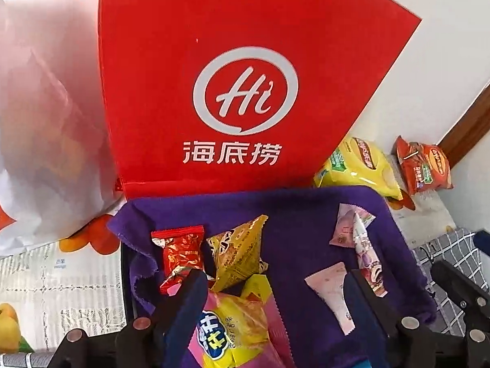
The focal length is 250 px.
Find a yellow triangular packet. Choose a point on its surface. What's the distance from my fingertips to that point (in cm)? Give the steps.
Where the fingertips would meet: at (275, 274), depth ≈ 13.1 cm
Yellow triangular packet: at (238, 252), depth ≈ 19.5 cm
Forward = object depth − fingertip depth = 19.5 − 13.1 = 6.4 cm
Right of the fingertips ≈ -3.0 cm
Down from the fingertips ≈ 0.0 cm
Distance = √(forward² + right² + down²) = √(6.4² + (-3.0)² + 0.0²) = 7.1 cm
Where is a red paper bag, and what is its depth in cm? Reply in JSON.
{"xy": [232, 90], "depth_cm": 17.3}
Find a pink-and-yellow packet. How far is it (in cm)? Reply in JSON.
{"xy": [240, 333], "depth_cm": 16.0}
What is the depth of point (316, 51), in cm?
15.7
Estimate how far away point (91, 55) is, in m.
0.162
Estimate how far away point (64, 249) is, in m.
0.198
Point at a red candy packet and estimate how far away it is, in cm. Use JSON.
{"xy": [181, 252], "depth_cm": 22.3}
